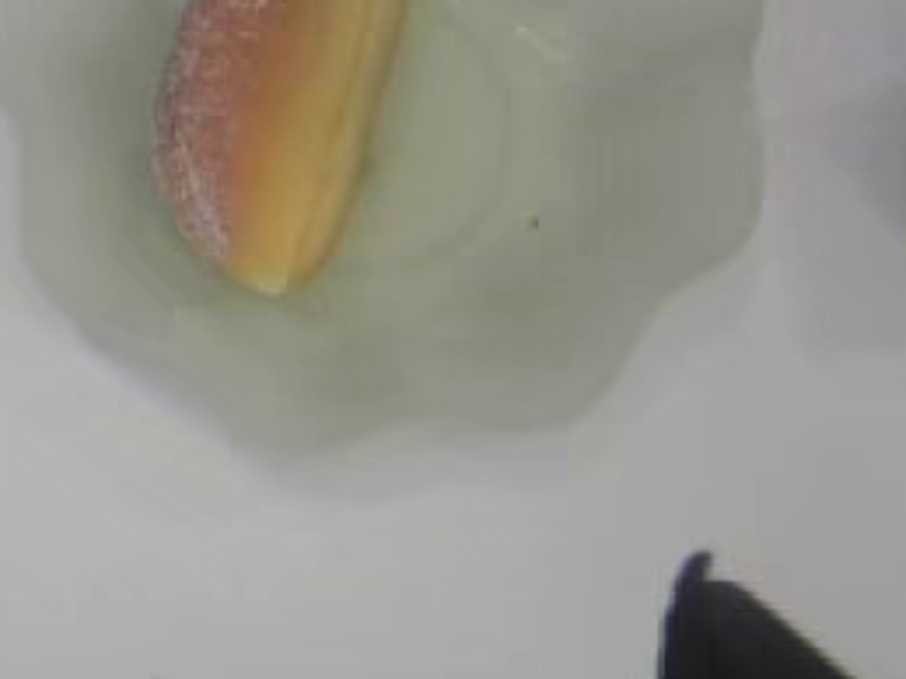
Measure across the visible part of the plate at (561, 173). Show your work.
Real size ~ 21.0 cm
Opposite edges: (4, 106), (753, 38)
Size in pixels = sqrt((753 - 4)**2 + (106 - 38)**2) = 752 px
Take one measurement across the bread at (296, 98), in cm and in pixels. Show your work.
Real size ~ 6.0 cm
Opposite edges: (170, 63), (372, 120)
Size in pixels = sqrt((372 - 170)**2 + (120 - 63)**2) = 210 px
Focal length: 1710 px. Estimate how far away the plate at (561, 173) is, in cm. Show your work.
Distance from the camera = focal length * real size / size in pixels = 1710 * 21.0 / 752 = 47.8 cm
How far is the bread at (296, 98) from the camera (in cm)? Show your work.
Distance from the camera = focal length * real size / size in pixels = 1710 * 6.0 / 210 = 48.9 cm
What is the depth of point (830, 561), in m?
0.493
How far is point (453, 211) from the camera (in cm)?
52.0
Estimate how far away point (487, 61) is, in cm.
53.4
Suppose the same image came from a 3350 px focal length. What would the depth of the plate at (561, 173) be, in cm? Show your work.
Distance from the camera = focal length * real size / size in pixels = 3350 * 21.0 / 752 = 93.6 cm
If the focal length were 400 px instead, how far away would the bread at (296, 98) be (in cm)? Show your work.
Distance from the camera = focal length * real size / size in pixels = 400 * 6.0 / 210 = 11.4 cm
